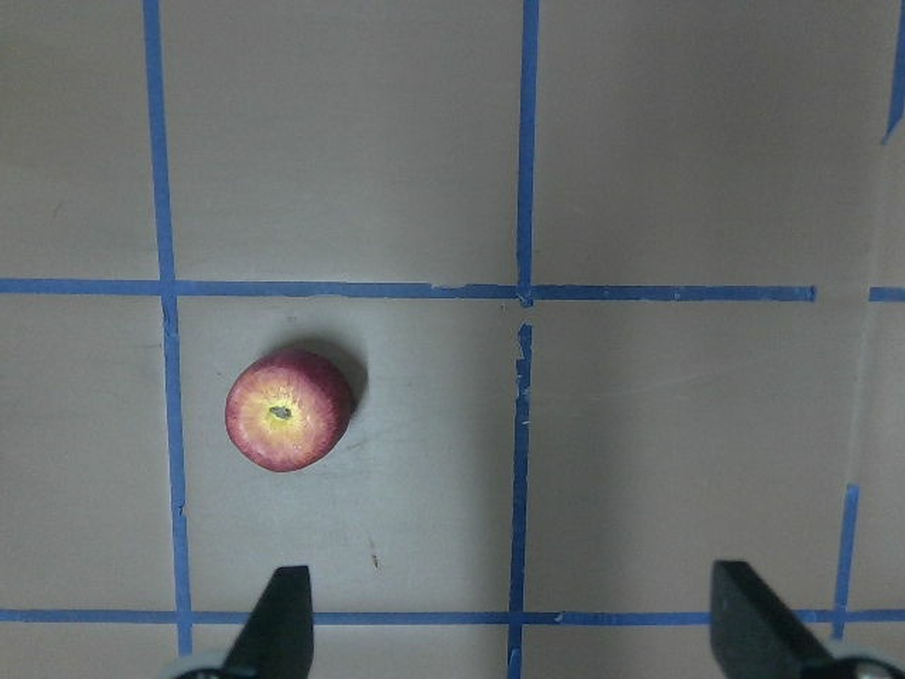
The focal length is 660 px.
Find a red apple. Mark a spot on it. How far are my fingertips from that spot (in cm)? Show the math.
Where the fingertips would meet: pixel (507, 577), depth ≈ 16.0 cm
Red apple: pixel (290, 399), depth ≈ 39.1 cm
Forward = object depth − fingertip depth = 39.1 − 16.0 = 23.1 cm
Right of the fingertips ≈ -11.1 cm
Down from the fingertips ≈ -2.3 cm
Straight-line distance = √(forward² + right² + down²) = √(23.1² + (-11.1)² + (-2.3)²) = 25.7 cm
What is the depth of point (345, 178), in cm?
42.9
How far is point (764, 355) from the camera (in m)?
0.453
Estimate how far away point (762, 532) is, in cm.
47.3
